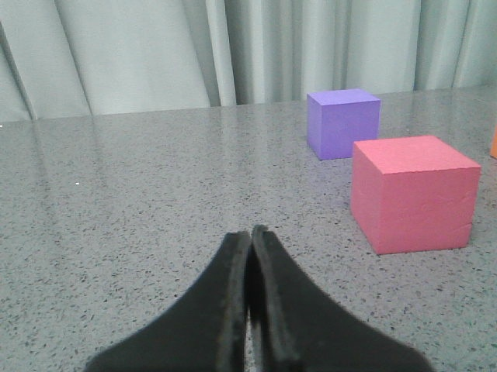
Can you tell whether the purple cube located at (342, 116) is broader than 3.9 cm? Yes.
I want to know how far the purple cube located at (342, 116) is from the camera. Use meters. ~0.384 m.
